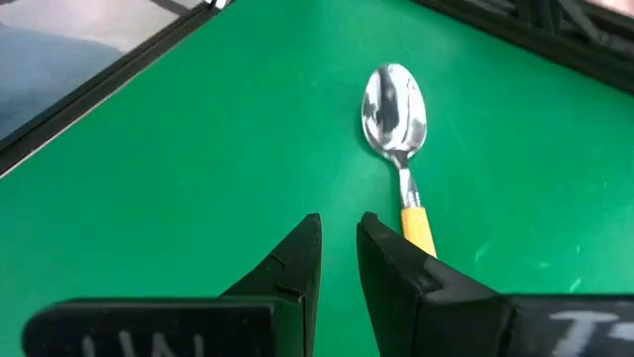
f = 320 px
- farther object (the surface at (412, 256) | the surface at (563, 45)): surface at (563, 45)
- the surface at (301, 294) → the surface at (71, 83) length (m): 0.223
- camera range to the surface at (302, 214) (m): 0.169
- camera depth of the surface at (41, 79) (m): 0.200
